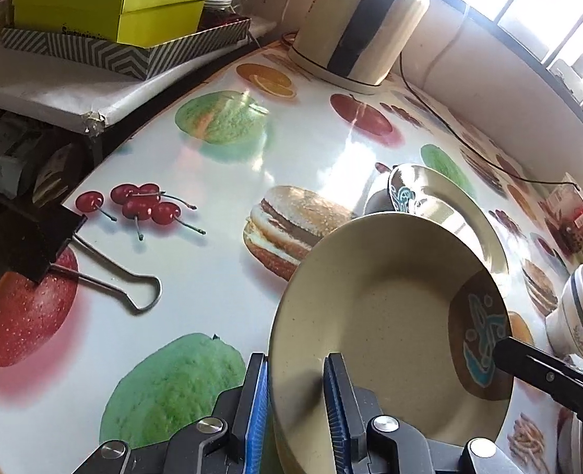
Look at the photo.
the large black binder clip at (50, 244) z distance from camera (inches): 5.7
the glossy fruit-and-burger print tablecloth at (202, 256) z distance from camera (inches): 7.0
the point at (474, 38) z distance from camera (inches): 18.4
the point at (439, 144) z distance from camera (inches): 16.2
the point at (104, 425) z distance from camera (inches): 4.2
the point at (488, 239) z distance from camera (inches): 11.1
